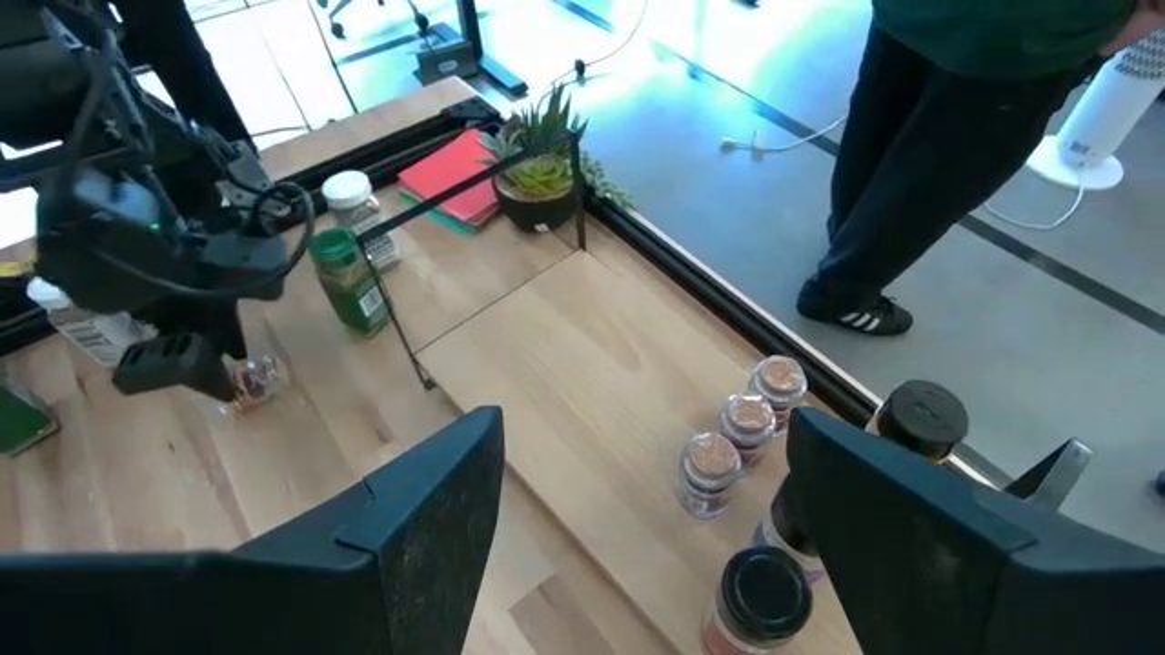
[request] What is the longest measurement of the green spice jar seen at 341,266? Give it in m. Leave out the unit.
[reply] 0.110
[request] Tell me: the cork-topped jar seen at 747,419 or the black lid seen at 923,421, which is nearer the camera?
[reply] black lid
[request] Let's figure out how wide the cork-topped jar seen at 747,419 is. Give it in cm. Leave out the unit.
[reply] 3.6
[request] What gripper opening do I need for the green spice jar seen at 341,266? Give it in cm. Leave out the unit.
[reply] 4.4
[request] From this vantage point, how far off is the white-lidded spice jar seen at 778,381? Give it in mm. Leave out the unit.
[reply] 423
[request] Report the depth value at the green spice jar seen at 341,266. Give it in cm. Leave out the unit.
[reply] 53.0
